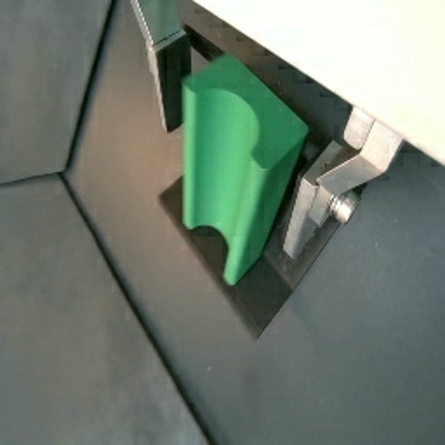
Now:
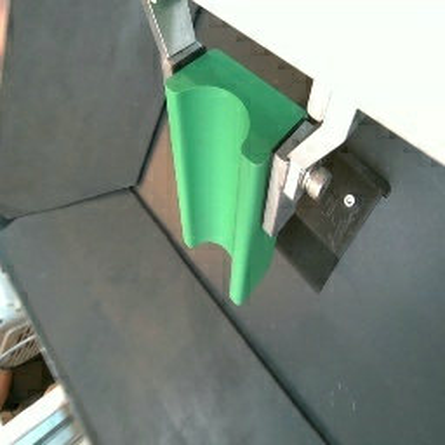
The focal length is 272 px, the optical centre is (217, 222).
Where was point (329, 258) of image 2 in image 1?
[277, 288]
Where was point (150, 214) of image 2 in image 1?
[80, 208]
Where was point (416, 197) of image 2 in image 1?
[403, 210]
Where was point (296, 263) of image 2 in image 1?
[228, 292]
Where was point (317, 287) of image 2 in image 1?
[255, 332]
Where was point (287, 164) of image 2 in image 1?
moved
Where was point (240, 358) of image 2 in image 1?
[166, 407]
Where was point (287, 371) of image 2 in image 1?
[226, 430]
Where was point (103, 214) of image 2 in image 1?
[22, 204]
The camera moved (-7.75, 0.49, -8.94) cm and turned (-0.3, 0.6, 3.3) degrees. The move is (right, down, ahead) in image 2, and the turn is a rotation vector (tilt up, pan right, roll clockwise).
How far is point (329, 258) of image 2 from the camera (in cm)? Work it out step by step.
In image 1: (277, 288)
Lens distortion: small, but non-square pixels can throw off triangulation
Depth ≈ 30.1 cm
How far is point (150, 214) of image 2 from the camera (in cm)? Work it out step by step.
In image 1: (80, 208)
Lens distortion: small
With the camera's turn undone = (80, 208) rotated by (0.3, -0.6, -3.3) degrees = (76, 215)
Parallax in x = 76 - 150 = -74 px
Pixels from centre = 76 - 217 = -141 px
Depth = (focal length * move right - pixels from centre * move ahead) / parallax = (272 * (-7.75) - (-141) * (-8.94)) / (-74) = (-2108 - 1260.54) / (-74) = -3368.54 / (-74) = 45.5 cm
